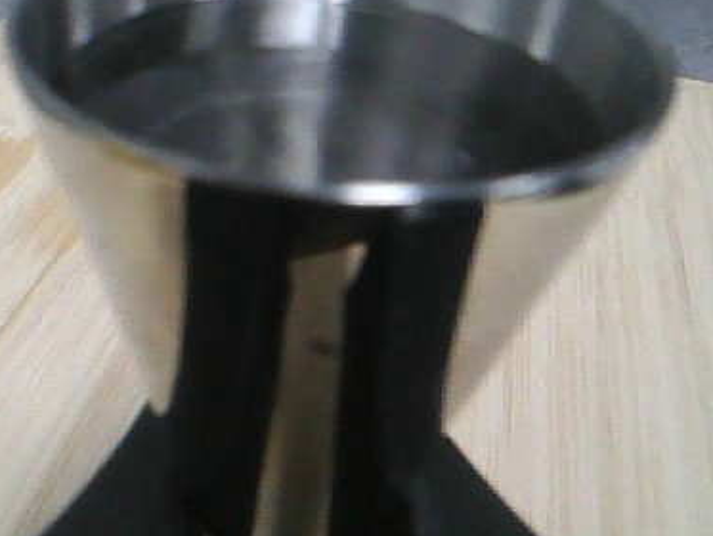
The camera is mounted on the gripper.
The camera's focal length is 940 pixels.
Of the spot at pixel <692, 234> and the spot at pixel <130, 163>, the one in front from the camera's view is the spot at pixel <130, 163>.
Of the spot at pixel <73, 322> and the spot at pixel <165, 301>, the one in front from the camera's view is the spot at pixel <165, 301>.
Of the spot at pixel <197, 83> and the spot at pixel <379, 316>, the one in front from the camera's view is the spot at pixel <379, 316>.
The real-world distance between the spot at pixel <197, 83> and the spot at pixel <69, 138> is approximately 4.1 cm.
